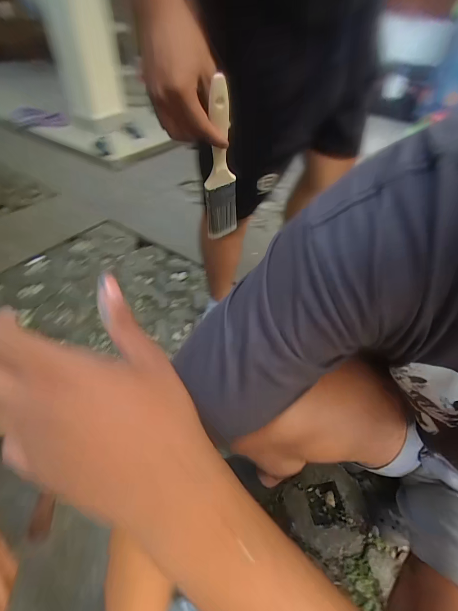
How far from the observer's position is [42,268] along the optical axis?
120.2cm

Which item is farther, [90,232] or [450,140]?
[90,232]

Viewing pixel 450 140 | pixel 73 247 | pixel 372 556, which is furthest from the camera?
pixel 73 247

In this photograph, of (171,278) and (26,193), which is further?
(26,193)

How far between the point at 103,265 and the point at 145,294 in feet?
0.803

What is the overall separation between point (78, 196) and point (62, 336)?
2.942ft

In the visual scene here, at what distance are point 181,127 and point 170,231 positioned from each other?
5.109 feet

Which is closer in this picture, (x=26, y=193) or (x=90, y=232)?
(x=90, y=232)

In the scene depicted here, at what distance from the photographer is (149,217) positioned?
1.783m

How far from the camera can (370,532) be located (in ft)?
2.122

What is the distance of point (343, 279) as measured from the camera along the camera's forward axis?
0.605ft

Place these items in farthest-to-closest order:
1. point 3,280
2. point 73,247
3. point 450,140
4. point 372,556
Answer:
point 73,247 > point 3,280 > point 372,556 > point 450,140

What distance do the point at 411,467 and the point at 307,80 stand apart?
64.6 centimetres

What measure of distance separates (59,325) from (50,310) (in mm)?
72

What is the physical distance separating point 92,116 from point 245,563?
2.572m

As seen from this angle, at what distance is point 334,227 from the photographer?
19.0 centimetres

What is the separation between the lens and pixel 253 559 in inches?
5.38

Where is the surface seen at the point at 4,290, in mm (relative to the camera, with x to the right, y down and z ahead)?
(-835, -56, 1091)

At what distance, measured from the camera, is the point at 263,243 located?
1405 millimetres

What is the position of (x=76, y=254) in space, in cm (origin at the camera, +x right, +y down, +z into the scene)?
(-65.4, -21.7, 126.1)

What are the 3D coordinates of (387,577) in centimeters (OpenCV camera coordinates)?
(32.4, 55.7, 60.3)

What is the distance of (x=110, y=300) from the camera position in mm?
192

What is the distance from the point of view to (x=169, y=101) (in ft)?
1.087
